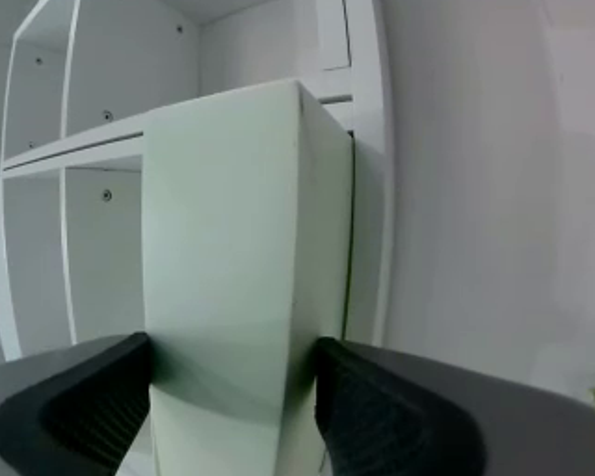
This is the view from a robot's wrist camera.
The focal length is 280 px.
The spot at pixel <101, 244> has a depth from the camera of 29cm.
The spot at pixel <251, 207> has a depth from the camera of 7cm.
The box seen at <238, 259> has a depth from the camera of 8cm.
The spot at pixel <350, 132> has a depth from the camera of 14cm.
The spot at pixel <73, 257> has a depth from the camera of 26cm.
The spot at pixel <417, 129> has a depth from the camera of 34cm.
